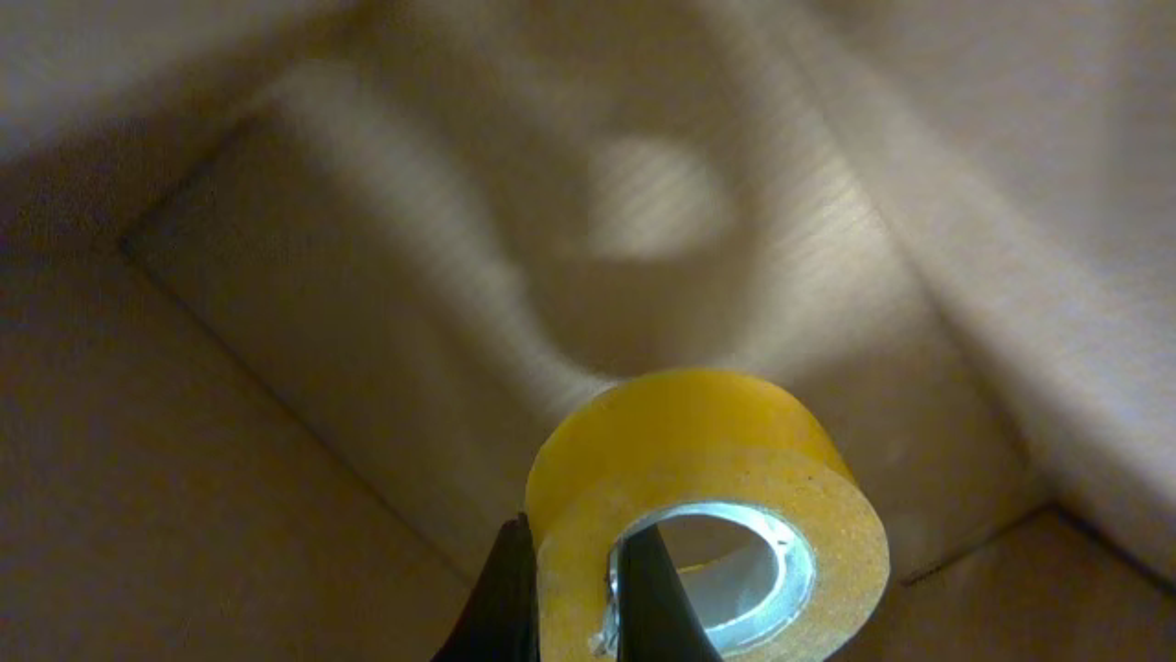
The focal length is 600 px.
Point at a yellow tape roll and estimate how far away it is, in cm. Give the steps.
Pixel: (695, 442)
Endpoints: (530, 515), (875, 515)
Size in pixels = 875 - 530 = 345 px
Actual size ≈ 4.8 cm
Depth = focal length * actual size / size in pixels = 600 * 4.8 / 345 = 8.3 cm
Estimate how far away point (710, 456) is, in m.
0.074
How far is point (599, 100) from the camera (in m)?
0.117
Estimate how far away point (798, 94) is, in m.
0.117
